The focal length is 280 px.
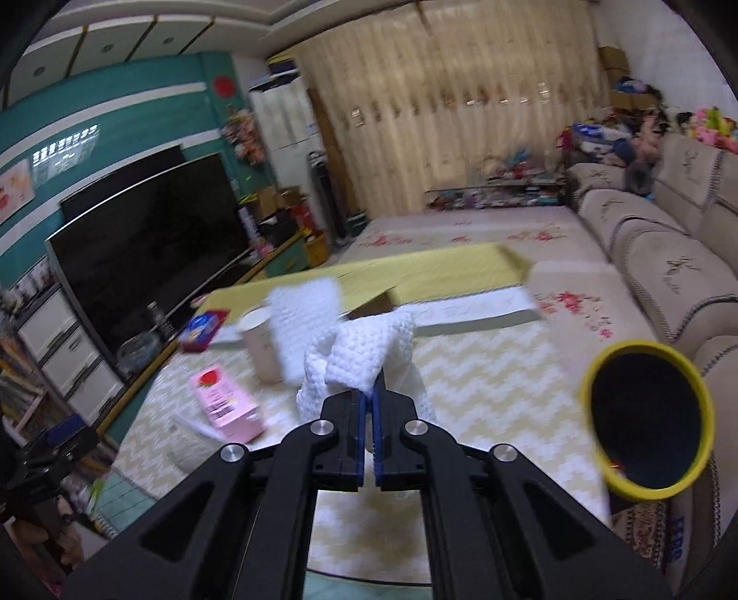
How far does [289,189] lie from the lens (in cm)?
234.1

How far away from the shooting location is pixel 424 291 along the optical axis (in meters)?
0.419

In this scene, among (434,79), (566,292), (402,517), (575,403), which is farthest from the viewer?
(434,79)

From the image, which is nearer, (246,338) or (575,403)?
(575,403)

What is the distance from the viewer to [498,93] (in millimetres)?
1882

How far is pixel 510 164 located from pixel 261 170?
242.7cm

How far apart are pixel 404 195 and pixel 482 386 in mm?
2817

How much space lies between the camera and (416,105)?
223.6cm

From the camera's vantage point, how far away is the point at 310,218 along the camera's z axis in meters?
2.482

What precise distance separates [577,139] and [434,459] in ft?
8.350

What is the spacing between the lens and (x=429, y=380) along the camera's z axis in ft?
0.957

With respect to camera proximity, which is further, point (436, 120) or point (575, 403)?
point (436, 120)

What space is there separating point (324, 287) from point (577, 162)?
229.0cm

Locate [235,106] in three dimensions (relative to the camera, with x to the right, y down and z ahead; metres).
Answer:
(-1.254, -1.863, 2.014)

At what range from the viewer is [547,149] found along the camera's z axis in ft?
6.591

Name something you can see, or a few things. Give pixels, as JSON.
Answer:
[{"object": "yellow-rimmed bin", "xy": [646, 420]}]

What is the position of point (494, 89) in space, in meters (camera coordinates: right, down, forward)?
(1.182, -1.967, 1.869)

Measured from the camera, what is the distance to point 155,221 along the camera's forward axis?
1.390 m
